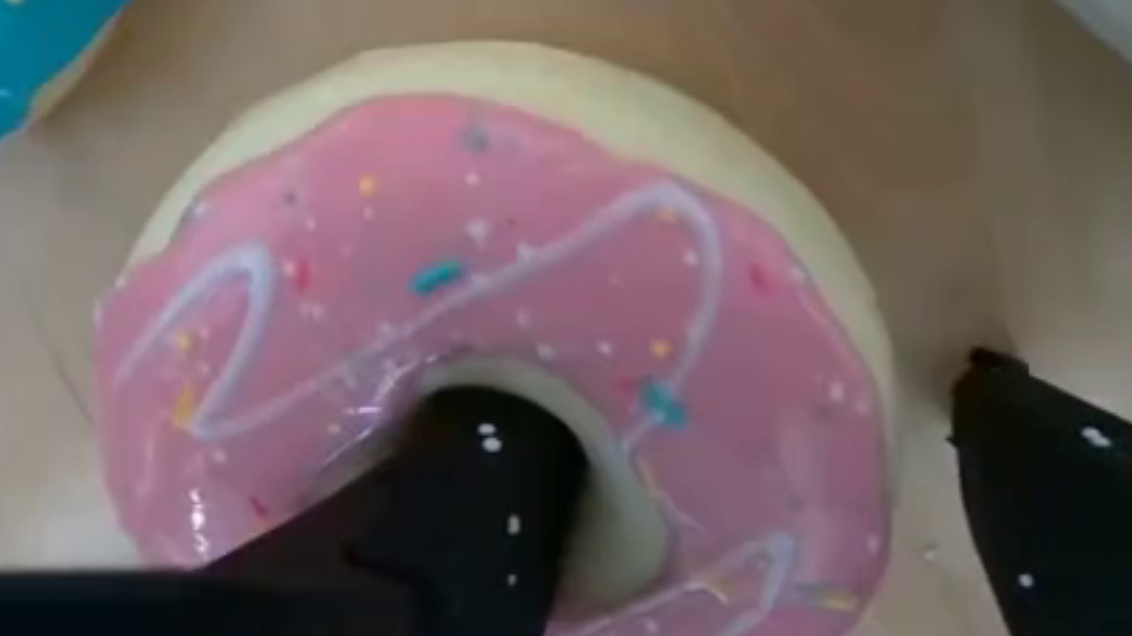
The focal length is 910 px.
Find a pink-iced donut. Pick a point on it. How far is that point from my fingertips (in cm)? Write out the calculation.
Where the fingertips would meet: at (762, 385), depth: about 10.9 cm
Pink-iced donut: at (508, 330), depth: about 8.1 cm
Forward = object depth - fingertip depth = 8.1 - 10.9 = -2.8 cm
Right of the fingertips: about -2.5 cm
Down from the fingertips: about -1.0 cm
Distance = sqrt(forward^2 + right^2 + down^2) = sqrt((-2.8)^2 + (-2.5)^2 + (-1.0)^2) = 3.9 cm
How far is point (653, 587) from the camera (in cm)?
8.8
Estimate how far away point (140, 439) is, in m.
0.09
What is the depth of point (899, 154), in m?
0.10
